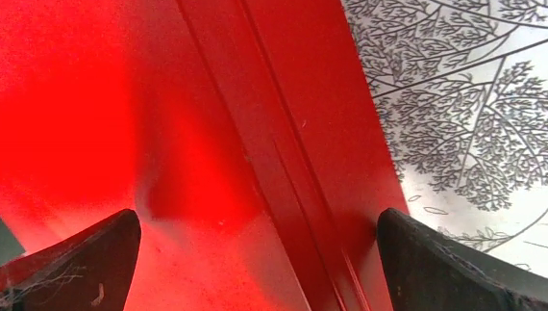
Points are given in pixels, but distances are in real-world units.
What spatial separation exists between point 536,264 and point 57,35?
0.188m

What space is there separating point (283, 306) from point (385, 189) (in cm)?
5.6

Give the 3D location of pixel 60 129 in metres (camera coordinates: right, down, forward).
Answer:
(-0.076, -0.009, 0.145)

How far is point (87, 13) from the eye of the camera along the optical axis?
10.8 cm

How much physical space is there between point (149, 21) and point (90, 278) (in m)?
0.066

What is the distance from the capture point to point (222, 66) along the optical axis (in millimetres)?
97

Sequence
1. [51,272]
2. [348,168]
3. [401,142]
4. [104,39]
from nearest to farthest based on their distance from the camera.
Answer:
[51,272] → [104,39] → [348,168] → [401,142]

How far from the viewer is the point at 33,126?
0.154m

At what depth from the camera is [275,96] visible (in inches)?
4.19

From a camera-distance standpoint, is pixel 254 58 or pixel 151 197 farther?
pixel 151 197

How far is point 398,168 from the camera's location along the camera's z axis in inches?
6.78

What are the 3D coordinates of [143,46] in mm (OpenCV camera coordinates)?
(-32, -27, 103)

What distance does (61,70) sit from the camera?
4.99 inches

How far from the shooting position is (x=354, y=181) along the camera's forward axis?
0.134m

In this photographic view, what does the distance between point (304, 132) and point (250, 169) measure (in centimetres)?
2.0

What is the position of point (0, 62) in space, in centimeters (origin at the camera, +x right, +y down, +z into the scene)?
(-9.7, -3.3, 14.3)

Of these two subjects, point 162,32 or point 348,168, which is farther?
point 348,168

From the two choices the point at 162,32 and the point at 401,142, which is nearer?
the point at 162,32

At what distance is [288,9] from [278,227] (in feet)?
0.194

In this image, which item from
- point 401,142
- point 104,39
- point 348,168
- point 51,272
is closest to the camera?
point 51,272

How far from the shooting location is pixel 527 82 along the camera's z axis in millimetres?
135

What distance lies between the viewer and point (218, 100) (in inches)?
3.88

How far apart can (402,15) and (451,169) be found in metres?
0.061
